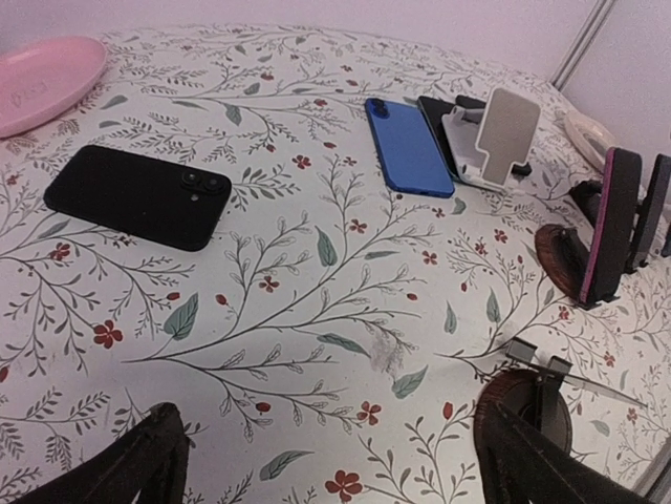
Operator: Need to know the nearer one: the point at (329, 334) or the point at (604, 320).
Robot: The point at (329, 334).
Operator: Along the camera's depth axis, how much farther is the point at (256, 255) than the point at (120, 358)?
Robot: ~0.064 meters.
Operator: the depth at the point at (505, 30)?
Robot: ~0.588 meters.
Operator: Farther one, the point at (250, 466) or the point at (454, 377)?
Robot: The point at (454, 377).
